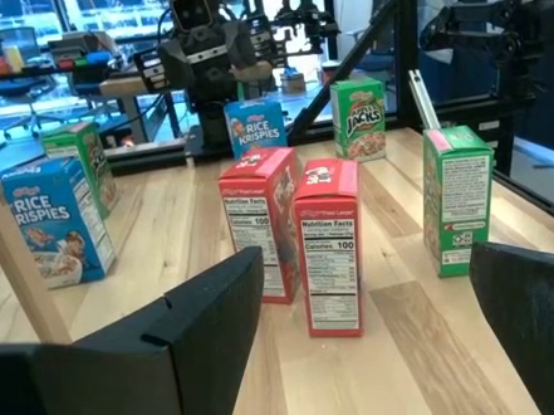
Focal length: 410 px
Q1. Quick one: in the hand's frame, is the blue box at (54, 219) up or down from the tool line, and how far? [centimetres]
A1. You'd move 10.5 centimetres down.

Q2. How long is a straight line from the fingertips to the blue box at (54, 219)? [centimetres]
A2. My estimate: 40.0 centimetres.

